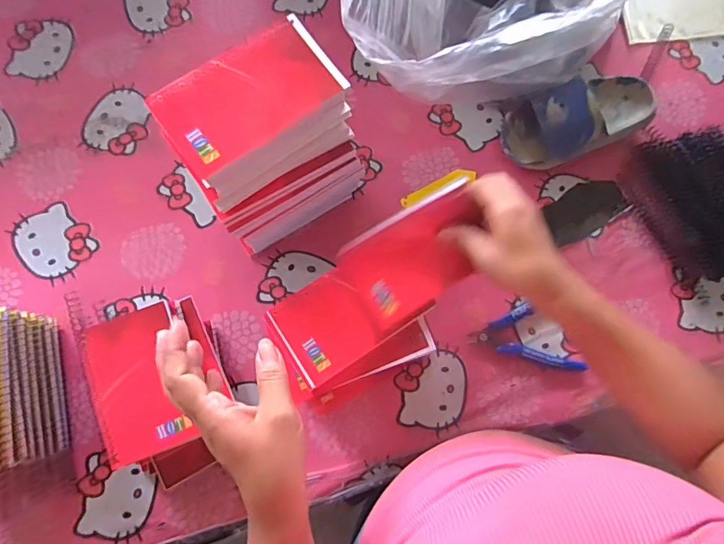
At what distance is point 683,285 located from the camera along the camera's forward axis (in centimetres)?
48.2

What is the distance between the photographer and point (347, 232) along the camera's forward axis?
1.694ft

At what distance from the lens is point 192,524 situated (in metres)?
0.453

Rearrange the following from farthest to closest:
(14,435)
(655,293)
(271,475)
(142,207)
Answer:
(142,207) → (655,293) → (14,435) → (271,475)

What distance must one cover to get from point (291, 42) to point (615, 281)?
0.404 m

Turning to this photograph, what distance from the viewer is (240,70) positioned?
36.8cm

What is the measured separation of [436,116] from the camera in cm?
54.2

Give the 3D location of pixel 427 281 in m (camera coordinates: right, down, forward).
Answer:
(0.060, 0.009, 0.415)

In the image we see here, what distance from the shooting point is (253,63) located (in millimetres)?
370

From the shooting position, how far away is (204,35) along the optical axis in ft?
1.912

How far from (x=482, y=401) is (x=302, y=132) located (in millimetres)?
312

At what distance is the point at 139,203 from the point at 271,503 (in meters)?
0.374

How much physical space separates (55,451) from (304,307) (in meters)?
0.267

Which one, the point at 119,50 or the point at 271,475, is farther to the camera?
the point at 119,50

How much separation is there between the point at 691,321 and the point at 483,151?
296 millimetres

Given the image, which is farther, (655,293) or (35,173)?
(35,173)

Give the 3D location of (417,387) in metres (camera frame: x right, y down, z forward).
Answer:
(0.058, 0.118, 0.469)

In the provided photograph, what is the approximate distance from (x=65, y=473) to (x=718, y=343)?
668 millimetres

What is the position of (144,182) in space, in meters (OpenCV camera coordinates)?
(-0.242, -0.100, 0.535)

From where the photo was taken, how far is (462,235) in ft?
1.314

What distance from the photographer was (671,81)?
0.545 m

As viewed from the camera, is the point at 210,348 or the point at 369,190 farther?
the point at 369,190

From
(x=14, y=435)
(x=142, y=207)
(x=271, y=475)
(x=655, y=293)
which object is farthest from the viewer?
(x=142, y=207)
